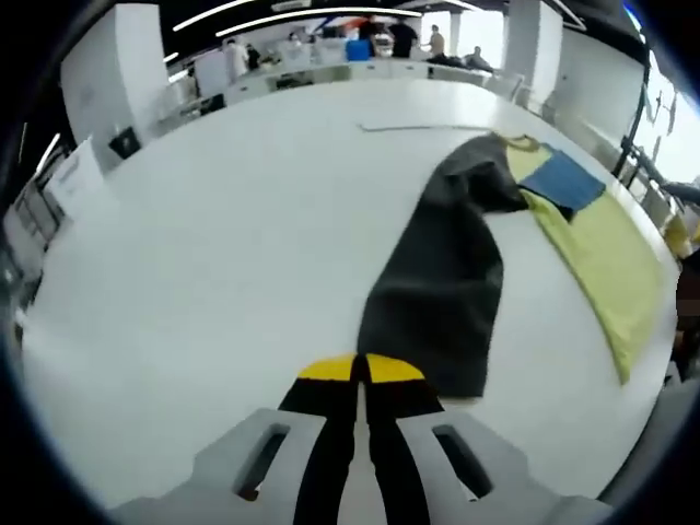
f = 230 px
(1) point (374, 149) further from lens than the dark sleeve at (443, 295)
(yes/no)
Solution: Yes.
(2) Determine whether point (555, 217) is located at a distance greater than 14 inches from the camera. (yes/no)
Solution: No.
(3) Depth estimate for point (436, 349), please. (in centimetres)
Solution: 12.0 centimetres.
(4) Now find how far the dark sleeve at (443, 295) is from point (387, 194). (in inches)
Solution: 5.0 inches.
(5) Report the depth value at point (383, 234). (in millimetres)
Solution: 193 millimetres.
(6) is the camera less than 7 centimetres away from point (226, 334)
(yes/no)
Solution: No.
